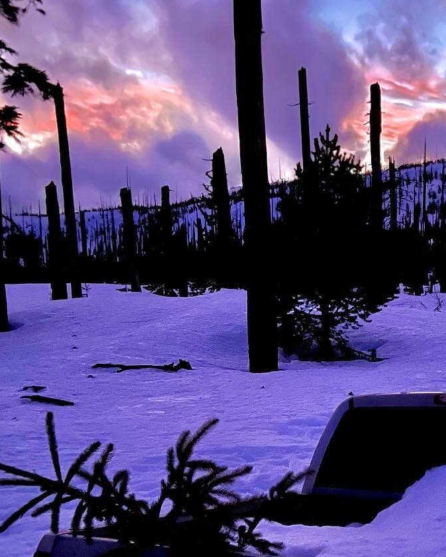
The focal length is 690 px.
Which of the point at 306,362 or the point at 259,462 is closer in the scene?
the point at 259,462

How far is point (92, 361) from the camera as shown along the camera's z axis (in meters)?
16.6

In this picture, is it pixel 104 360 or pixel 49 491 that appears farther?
pixel 104 360

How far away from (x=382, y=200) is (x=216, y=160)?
14845 mm

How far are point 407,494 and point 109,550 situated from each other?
1409mm

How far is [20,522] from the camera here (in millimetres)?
6446

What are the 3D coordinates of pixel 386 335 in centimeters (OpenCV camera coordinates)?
(456, 158, 1891)

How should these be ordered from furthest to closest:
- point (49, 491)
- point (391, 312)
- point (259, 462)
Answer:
point (391, 312) → point (259, 462) → point (49, 491)

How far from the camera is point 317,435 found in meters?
8.92

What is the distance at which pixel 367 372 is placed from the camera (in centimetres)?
1438

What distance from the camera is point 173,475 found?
2412mm

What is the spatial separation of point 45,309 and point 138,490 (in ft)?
59.2

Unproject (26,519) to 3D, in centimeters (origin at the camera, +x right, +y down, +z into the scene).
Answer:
(-183, 227, 649)

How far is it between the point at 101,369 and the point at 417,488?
13196 mm

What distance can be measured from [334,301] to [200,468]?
14322 millimetres

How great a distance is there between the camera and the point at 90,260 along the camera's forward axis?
6824 centimetres

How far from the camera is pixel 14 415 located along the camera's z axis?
11265 mm

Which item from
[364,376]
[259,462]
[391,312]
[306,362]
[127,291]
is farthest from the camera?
[127,291]

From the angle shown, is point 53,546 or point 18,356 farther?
point 18,356

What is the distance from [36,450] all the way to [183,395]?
3958 millimetres

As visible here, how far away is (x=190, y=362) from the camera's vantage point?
53.0 feet

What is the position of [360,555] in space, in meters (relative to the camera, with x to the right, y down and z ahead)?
(0.46, 0.93, 2.18)

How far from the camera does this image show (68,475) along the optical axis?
242 centimetres
